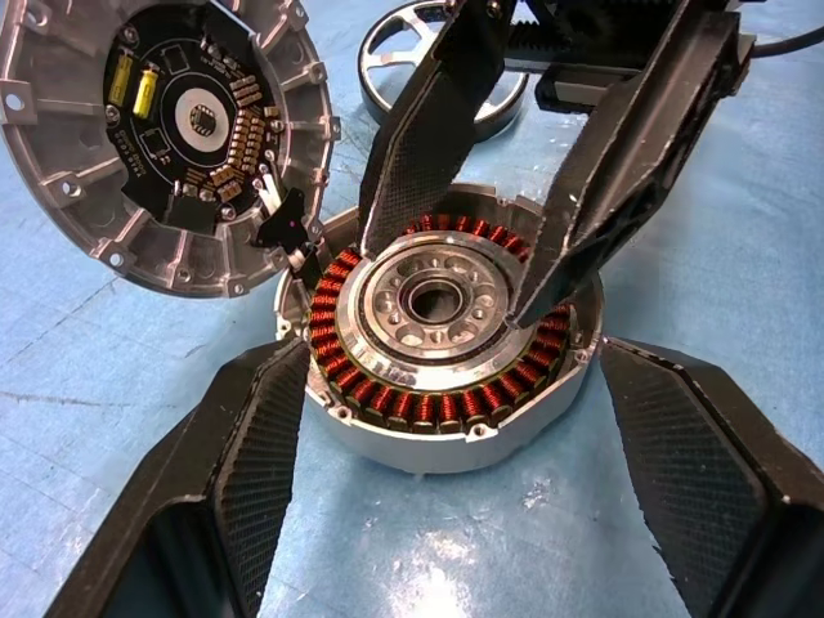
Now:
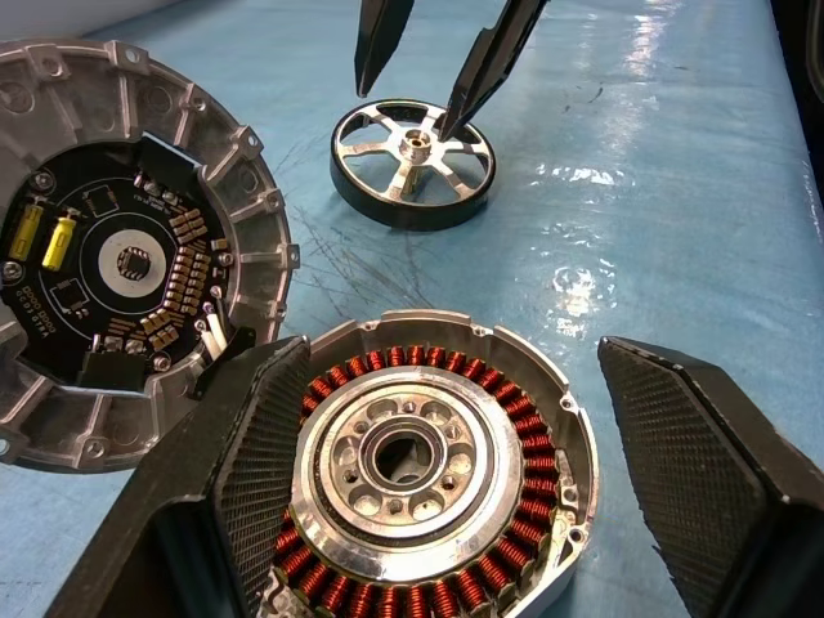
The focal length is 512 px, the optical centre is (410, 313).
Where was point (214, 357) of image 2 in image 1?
[271, 212]
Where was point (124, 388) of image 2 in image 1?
[200, 231]
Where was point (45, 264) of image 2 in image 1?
[136, 111]
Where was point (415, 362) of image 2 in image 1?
[444, 227]
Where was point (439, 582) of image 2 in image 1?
[466, 392]
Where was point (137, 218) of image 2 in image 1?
[203, 78]
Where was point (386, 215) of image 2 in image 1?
hidden
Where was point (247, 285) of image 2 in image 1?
[296, 151]
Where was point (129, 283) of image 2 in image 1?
[200, 138]
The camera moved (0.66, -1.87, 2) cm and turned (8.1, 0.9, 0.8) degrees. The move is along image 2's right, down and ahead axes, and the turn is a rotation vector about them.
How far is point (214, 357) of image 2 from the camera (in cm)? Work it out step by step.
Same point in image 1: (271, 212)
Lens distortion: small
Without the rotation = (271, 212) rotated by (-8.1, -0.9, -0.8) degrees = (264, 287)
Disparity in y = 287 − 357 = -70 px
Pixels from centre = 287 − 313 = -26 px
Depth = (focal length × move down − pixels from centre × move ahead) / disparity = (512 × (-1.87) − (-26) × 2) / (-70) = (-957.44 − (-52)) / (-70) = -905.44 / (-70) = 12.9 cm
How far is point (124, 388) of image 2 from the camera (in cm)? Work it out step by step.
Same point in image 1: (200, 231)
Lens distortion: small
Without the rotation = (200, 231) rotated by (-8.1, -0.9, -0.8) degrees = (193, 307)
Disparity in y = 307 − 388 = -81 px
Pixels from centre = 307 − 313 = -6 px
Depth = (focal length × move down − pixels from centre × move ahead) / disparity = (512 × (-1.87) − (-6) × 2) / (-81) = (-957.44 − (-12)) / (-81) = -945.44 / (-81) = 11.7 cm
